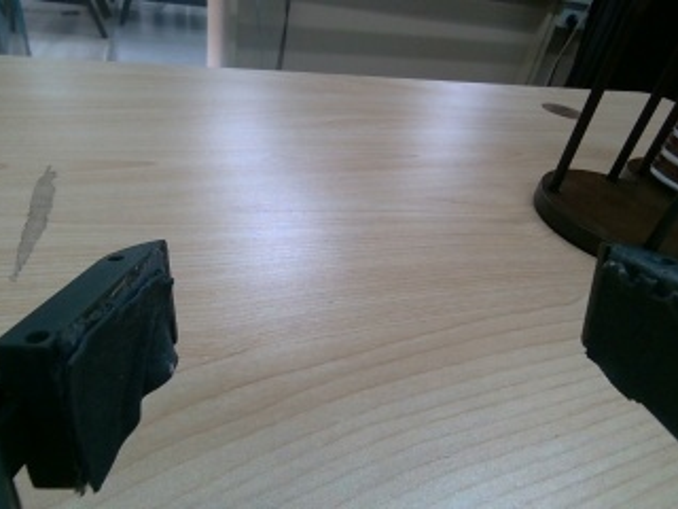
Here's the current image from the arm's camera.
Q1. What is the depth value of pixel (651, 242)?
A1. ~0.243m

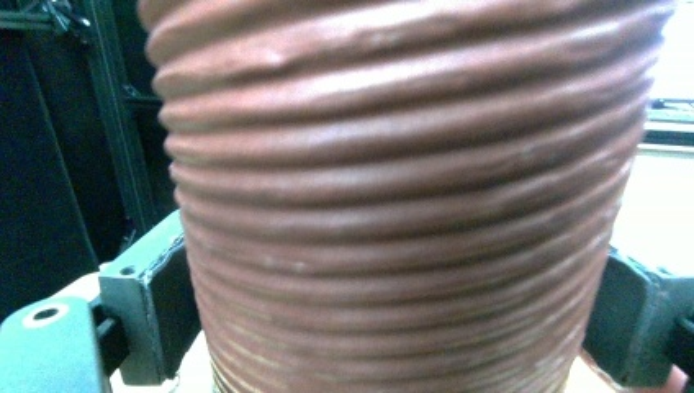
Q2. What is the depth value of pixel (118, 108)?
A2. ~1.151m

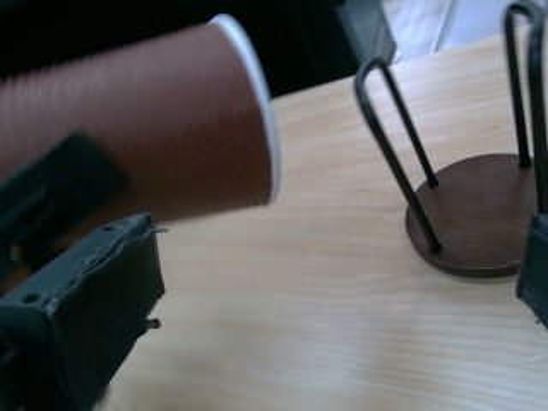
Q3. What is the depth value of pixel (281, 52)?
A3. ~1.386m

